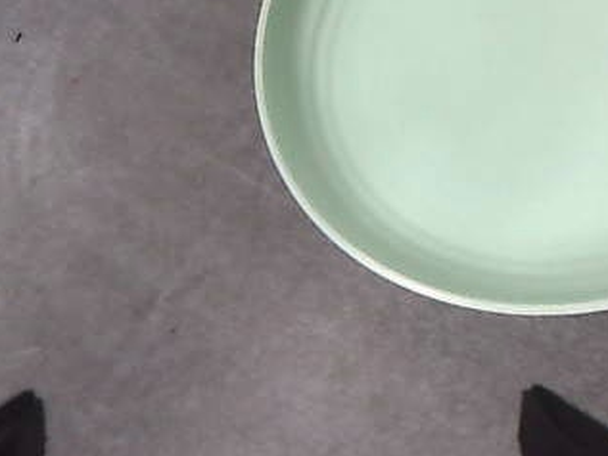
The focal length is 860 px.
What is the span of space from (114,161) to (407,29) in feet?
0.429

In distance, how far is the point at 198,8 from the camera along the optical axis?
0.363 m

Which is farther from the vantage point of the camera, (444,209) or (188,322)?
(188,322)

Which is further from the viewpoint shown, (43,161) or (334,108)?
(43,161)

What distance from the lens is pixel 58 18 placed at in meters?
0.389

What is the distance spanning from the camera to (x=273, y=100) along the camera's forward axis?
314 millimetres

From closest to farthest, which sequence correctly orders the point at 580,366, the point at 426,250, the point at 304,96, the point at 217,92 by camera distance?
the point at 580,366 < the point at 426,250 < the point at 304,96 < the point at 217,92

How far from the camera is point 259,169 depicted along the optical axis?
13.11 inches

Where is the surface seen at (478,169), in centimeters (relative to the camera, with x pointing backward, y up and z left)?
(-30.2, 2.0, -6.1)

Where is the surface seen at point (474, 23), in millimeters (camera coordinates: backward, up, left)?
(-317, 75, -62)

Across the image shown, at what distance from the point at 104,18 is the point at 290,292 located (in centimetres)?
15.8

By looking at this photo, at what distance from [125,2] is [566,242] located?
0.216 m

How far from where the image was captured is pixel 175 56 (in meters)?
0.360

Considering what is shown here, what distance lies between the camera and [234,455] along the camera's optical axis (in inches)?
11.94

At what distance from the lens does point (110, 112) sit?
1.194 feet

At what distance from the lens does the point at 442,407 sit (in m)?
0.284

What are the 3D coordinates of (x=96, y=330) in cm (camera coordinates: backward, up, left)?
(-33.7, -4.0, 8.1)

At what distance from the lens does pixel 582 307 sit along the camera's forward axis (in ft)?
0.833

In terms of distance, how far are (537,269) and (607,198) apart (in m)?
0.033

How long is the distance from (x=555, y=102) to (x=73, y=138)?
0.646 ft

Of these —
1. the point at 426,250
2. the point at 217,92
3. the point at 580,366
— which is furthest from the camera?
the point at 217,92

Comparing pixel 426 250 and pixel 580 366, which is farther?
pixel 426 250

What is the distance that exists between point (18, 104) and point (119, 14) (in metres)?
0.061
